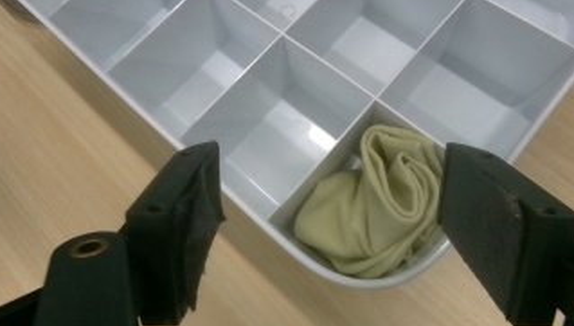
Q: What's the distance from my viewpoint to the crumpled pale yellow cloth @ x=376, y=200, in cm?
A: About 17.3 centimeters.
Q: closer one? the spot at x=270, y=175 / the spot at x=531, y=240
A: The spot at x=531, y=240.
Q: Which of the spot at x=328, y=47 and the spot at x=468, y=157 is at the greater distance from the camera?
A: The spot at x=328, y=47.
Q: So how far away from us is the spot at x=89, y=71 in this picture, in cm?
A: About 28.7 centimeters.
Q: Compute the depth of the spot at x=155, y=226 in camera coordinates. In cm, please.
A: About 6.8 centimeters.
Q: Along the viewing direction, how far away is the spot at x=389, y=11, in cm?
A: About 25.4 centimeters.
